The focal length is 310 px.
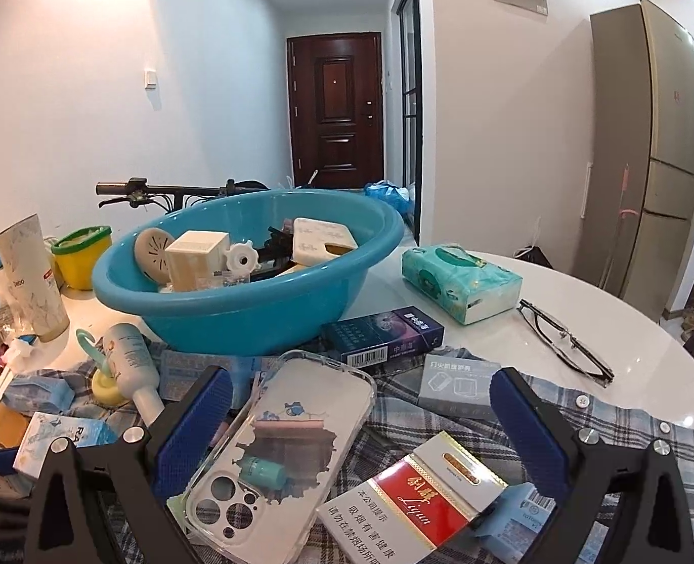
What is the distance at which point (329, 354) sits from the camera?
245mm

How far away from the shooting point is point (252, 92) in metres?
2.172

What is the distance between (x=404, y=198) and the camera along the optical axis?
2554 millimetres

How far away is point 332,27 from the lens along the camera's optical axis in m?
2.903

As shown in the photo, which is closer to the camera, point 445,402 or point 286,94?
point 445,402

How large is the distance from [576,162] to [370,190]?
169.9 centimetres

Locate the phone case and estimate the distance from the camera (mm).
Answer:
[285,452], 164 mm

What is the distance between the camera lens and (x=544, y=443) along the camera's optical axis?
62 mm

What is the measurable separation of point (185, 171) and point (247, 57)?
1.378 metres

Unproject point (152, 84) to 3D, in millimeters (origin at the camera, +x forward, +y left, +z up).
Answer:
(948, 853, 847)

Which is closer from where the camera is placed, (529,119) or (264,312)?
(264,312)

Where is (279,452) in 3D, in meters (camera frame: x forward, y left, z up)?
(0.164, 0.041, -0.102)

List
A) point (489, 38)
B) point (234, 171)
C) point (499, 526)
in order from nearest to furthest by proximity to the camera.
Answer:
point (499, 526) < point (489, 38) < point (234, 171)

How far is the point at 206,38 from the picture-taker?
128.3cm

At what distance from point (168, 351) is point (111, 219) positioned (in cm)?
99.0

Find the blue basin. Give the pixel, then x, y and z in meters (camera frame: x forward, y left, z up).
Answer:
(239, 296), at (0.180, 0.065, -0.009)

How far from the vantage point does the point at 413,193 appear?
2590 millimetres

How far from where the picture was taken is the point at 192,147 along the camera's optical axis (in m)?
1.405

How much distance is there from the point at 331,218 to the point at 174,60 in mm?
1449
